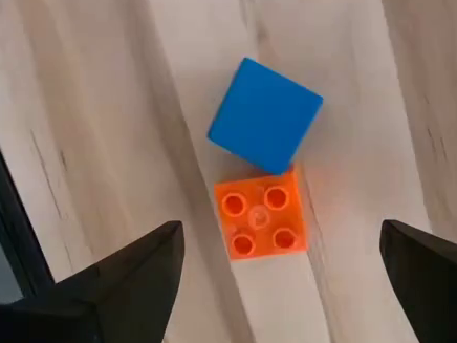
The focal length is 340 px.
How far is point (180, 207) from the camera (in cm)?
15.9
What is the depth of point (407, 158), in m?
0.14
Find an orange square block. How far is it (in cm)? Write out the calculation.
Pixel: (261, 214)
Edges: (221, 225), (303, 208)
Apparent size = sqrt((303 - 221)^2 + (225 - 208)^2) = 84 px
Actual size ≈ 3.2 cm
Depth = focal length * actual size / apparent size = 340 * 3.2 / 84 = 13.0 cm
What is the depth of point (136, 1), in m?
0.14
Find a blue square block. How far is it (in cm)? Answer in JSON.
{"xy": [264, 114], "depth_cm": 11.8}
